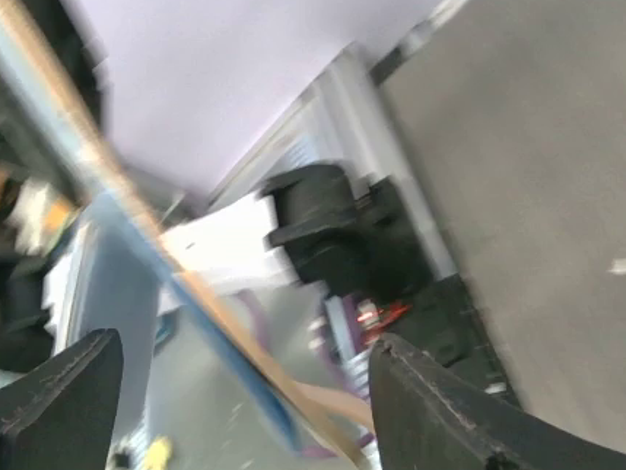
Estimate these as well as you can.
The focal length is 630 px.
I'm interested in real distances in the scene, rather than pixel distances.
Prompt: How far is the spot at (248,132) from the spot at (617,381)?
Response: 53.9 centimetres

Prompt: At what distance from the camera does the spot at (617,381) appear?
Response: 40.2 centimetres

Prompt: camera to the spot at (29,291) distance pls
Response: 48.8 centimetres

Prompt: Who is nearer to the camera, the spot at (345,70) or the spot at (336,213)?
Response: the spot at (336,213)

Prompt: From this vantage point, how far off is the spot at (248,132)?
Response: 81.2 centimetres

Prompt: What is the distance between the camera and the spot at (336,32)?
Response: 73.3 centimetres

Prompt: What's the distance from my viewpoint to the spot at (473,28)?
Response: 60.3 centimetres

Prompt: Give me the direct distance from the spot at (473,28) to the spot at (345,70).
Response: 17.0 centimetres

